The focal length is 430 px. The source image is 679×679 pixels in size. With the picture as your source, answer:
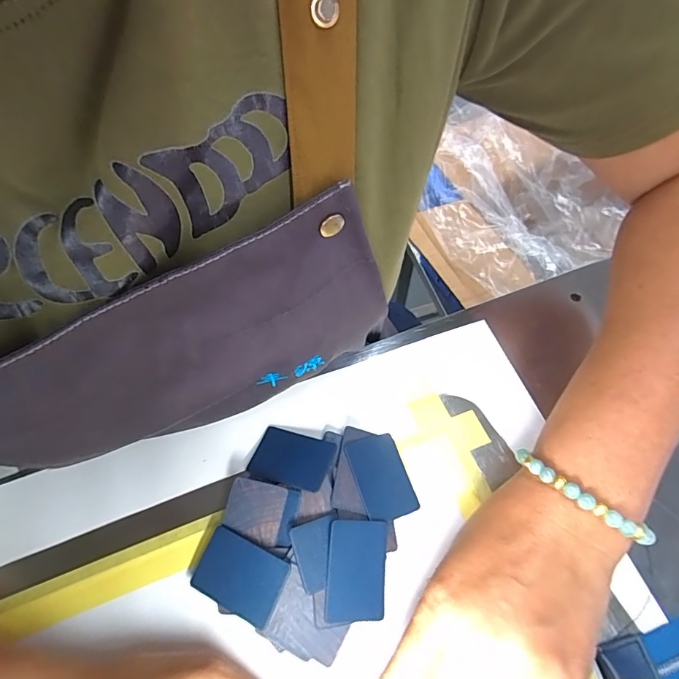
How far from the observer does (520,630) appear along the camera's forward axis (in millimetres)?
177

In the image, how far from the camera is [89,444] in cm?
21.0

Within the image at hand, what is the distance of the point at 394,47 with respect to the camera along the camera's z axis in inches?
6.84

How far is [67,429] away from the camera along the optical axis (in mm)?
194

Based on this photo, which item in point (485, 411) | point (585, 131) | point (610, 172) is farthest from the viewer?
point (485, 411)

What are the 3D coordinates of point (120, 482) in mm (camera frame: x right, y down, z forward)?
(-143, 93, 281)

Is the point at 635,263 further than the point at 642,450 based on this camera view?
Yes

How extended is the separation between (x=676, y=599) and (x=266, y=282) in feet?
0.942

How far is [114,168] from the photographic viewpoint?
0.147m

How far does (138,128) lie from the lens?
5.66 inches

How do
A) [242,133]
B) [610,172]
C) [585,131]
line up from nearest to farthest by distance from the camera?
[242,133] → [585,131] → [610,172]

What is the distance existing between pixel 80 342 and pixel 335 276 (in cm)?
11.1

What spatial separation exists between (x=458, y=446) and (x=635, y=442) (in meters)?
0.106

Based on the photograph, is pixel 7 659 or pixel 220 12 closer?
pixel 220 12

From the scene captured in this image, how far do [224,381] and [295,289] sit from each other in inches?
2.49

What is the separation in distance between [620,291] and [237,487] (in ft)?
0.812

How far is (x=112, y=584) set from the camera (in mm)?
260

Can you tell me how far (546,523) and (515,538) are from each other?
0.055 ft

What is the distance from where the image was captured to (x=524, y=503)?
21.6 cm

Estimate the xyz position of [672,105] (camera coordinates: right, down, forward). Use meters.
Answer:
(0.156, -0.109, 0.201)

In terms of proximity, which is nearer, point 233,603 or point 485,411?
point 233,603

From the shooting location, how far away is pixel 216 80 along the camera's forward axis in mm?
156

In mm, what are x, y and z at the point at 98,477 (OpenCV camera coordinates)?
(-160, 92, 285)
